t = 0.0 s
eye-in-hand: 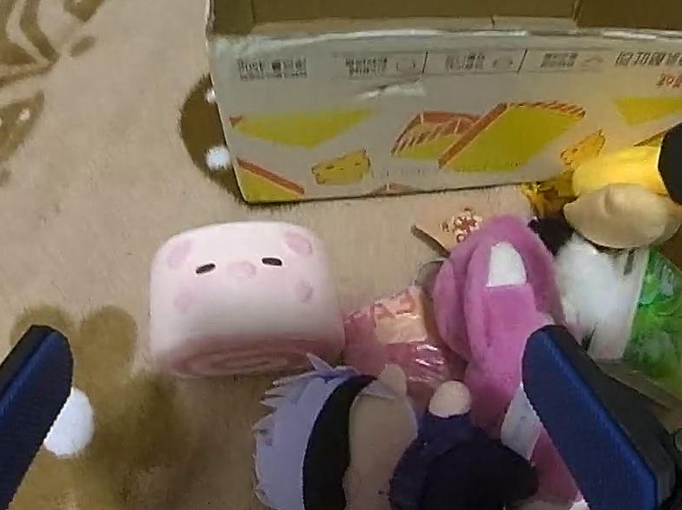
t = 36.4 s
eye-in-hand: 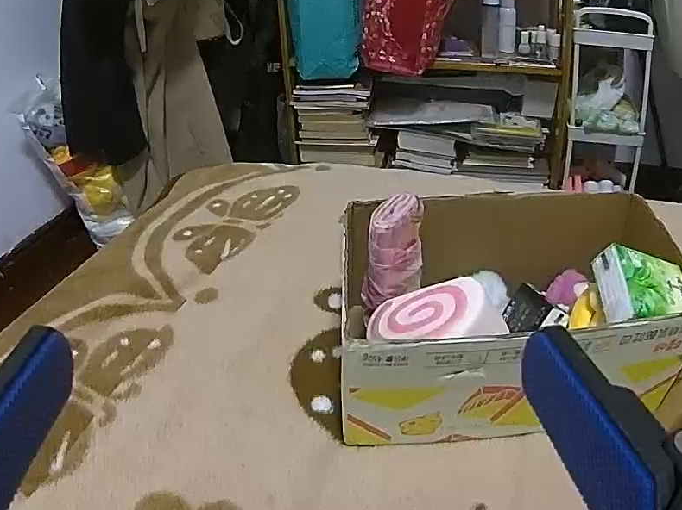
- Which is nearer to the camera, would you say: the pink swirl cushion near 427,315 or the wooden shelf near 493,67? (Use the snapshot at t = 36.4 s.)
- The pink swirl cushion.
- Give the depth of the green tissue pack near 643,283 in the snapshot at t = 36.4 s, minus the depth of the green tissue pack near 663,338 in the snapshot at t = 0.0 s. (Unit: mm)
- 91 millimeters.
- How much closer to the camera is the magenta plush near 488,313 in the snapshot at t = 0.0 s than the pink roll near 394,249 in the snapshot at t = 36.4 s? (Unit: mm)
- 158 millimeters.
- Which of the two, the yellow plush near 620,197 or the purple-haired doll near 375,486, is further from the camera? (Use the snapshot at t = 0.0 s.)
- The yellow plush.
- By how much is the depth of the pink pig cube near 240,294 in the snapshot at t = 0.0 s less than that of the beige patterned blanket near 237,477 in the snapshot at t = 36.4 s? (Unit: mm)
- 114 millimeters.
